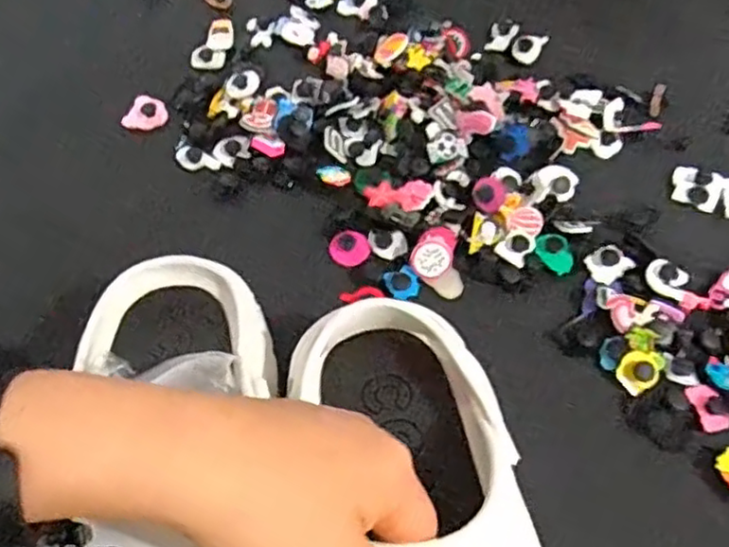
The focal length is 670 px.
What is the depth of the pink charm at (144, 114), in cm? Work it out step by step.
Endpoints: (121, 118), (168, 118)
Physical size ≈ 3.4 cm
Size in the image = 168 - 121 = 47 px
Distance from the camera = focal length × physical size / size in the image = 670 × 3.4 / 47 = 48.5 cm
